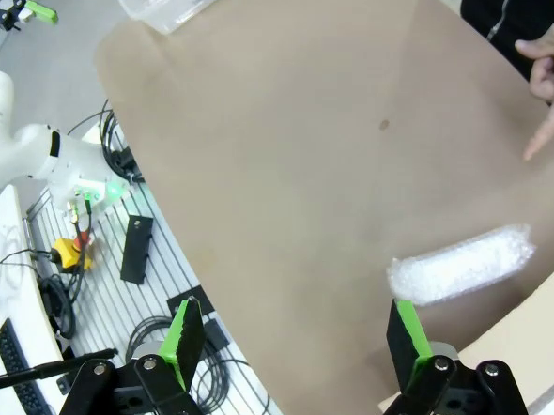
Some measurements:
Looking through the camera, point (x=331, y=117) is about 0.496 m away.
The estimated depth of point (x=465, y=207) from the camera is 0.425 m.
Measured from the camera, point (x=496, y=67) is 0.449 m away.
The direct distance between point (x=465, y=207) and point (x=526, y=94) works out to 0.234 m.
